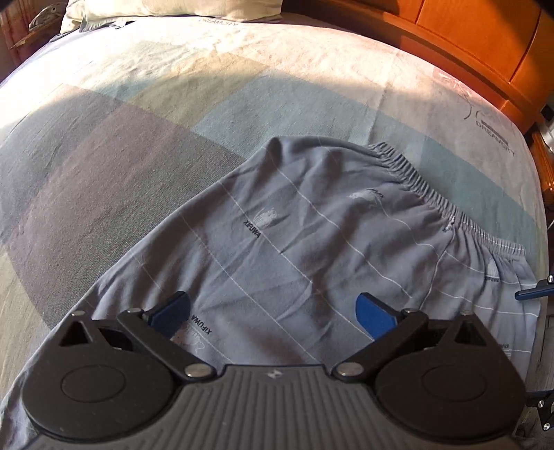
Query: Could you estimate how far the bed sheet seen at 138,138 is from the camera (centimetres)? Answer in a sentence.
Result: In this image, the depth of the bed sheet seen at 138,138 is roughly 24 cm.
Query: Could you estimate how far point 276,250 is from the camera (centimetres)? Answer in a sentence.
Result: In this image, the depth of point 276,250 is roughly 20 cm.
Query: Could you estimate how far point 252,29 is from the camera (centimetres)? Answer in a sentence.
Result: In this image, the depth of point 252,29 is roughly 39 cm.
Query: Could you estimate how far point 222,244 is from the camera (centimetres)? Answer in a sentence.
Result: In this image, the depth of point 222,244 is roughly 20 cm.
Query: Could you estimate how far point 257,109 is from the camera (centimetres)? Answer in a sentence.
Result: In this image, the depth of point 257,109 is roughly 27 cm.
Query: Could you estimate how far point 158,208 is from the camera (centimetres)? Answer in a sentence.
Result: In this image, the depth of point 158,208 is roughly 21 cm.
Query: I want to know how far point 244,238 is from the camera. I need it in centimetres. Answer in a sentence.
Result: Relative to the camera, point 244,238 sits at a depth of 20 cm.
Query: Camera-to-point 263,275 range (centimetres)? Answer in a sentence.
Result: Relative to the camera, point 263,275 sits at a depth of 19 cm.
